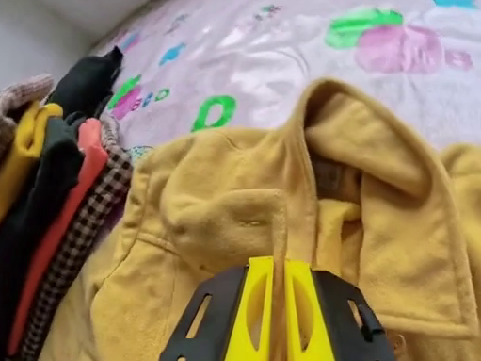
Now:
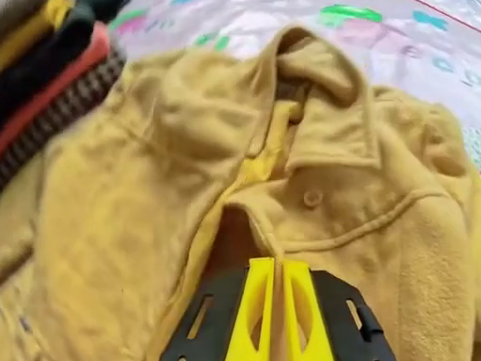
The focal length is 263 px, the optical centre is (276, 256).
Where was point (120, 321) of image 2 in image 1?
out of view
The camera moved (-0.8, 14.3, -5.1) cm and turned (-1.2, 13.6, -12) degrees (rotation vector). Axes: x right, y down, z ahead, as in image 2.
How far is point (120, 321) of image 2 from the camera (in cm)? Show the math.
Match in image 1: out of view, so can't triangulate
Estimated depth ≈ 25.8 cm
